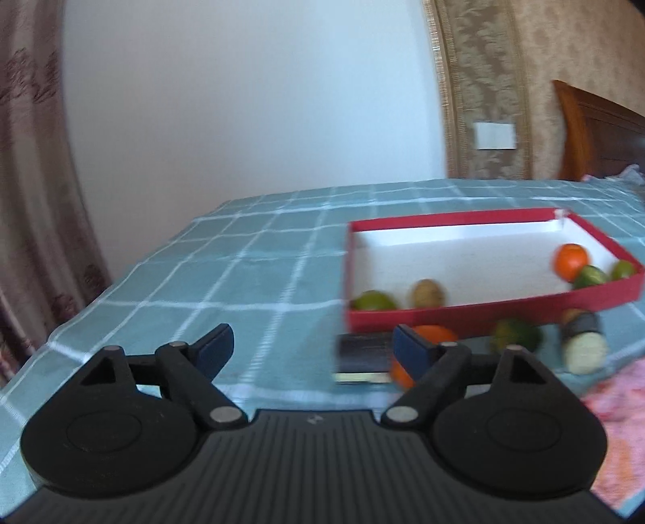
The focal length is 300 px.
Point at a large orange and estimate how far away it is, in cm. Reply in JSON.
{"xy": [572, 257], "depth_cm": 21.1}
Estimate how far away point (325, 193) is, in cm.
65.3
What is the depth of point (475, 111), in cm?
75.7
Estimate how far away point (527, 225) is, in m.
0.32
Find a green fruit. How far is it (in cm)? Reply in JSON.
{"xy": [373, 301], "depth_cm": 20.5}
